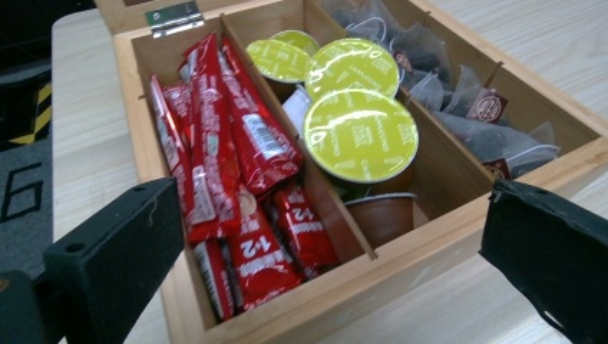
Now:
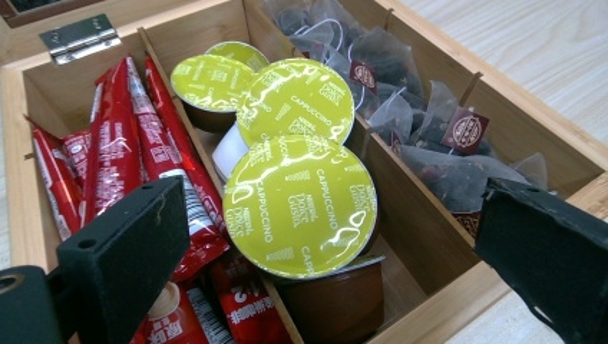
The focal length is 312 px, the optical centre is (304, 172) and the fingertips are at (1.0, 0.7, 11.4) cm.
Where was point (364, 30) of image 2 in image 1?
[404, 30]
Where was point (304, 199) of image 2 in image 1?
[363, 129]
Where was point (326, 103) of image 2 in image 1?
[377, 73]
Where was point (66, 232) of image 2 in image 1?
[171, 151]
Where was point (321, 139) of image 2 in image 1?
[376, 92]
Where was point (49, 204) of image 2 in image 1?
[158, 131]
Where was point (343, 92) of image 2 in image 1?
[391, 65]
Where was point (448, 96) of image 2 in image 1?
[474, 81]
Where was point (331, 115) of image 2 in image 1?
[381, 81]
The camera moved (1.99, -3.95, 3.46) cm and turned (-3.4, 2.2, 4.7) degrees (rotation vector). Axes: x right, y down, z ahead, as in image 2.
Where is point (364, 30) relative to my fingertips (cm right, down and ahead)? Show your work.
In image 1: (404, 30)
Lens distortion: small
Without the rotation = (404, 30) rotated by (3.4, -2.2, -4.7) degrees = (381, 1)
Parallax in y = 1 − 30 = -29 px
Pixels from centre = 1 − 172 = -171 px
Depth = (focal length × move down − pixels from centre × move ahead) ÷ parallax = (312 × (-3.95) − (-171) × 3.46) ÷ (-29) = (-1232.4 − (-591.66)) ÷ (-29) = -640.74 ÷ (-29) = 22.1 cm
Right of the camera = (x − centre x) × depth ÷ focal length = (364 − 304) × 22.1 ÷ 312 = 4.2 cm
Down from the camera = (y − centre y) × depth ÷ focal length = (30 − 172) × 22.1 ÷ 312 = -10.1 cm
From the fingertips = (right, down, depth) − fingertips = (4.2, -10.1, 22.1) − (1.0, 0.7, 11.4) = (3.2, -10.8, 10.7) cm
Between the fingers? no
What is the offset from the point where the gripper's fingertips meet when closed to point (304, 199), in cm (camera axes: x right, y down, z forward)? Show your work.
In image 1: (363, 129)
Lens distortion: small
Without the rotation = (363, 129) rotated by (3.4, -2.2, -4.7) degrees = (347, 106)
Parallax in y = 106 − 199 = -93 px
Pixels from centre = 106 − 172 = -66 px
Depth = (focal length × move down − pixels from centre × move ahead) ÷ parallax = (312 × (-3.95) − (-66) × 3.46) ÷ (-93) = (-1232.4 − (-228.36)) ÷ (-93) = -1004.04 ÷ (-93) = 10.8 cm
Right of the camera = (x − centre x) × depth ÷ focal length = (304 − 304) × 10.8 ÷ 312 = 0.0 cm
Down from the camera = (y − centre y) × depth ÷ focal length = (199 − 172) × 10.8 ÷ 312 = 0.9 cm
From the fingertips = (right, down, depth) − fingertips = (0.0, 0.9, 10.8) − (1.0, 0.7, 11.4) = (-1.0, 0.2, -0.6) cm
Between the fingers? yes
